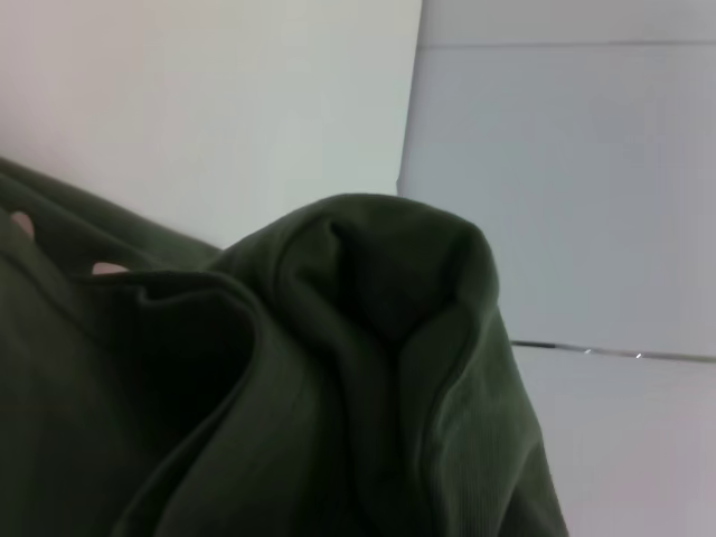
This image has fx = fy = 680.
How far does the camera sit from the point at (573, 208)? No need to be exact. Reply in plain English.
Depth: 0.78 m.

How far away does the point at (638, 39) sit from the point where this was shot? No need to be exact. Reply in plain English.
Roughly 0.80 m from the viewpoint.

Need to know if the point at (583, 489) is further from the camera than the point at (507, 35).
No

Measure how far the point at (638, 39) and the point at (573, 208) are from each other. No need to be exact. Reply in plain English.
roughly 0.22 m

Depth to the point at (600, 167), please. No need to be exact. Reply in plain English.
About 0.78 m from the camera.

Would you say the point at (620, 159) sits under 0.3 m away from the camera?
No

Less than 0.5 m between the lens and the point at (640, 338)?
No

